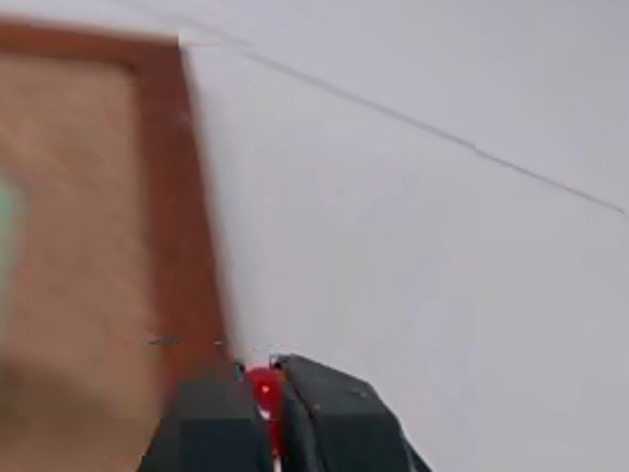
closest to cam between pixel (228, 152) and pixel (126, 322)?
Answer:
pixel (126, 322)
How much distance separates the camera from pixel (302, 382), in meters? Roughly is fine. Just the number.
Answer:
0.09
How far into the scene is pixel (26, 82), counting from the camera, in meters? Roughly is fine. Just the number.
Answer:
0.26
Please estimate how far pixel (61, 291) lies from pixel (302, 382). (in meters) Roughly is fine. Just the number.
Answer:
0.13
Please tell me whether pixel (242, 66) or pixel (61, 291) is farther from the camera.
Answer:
pixel (242, 66)
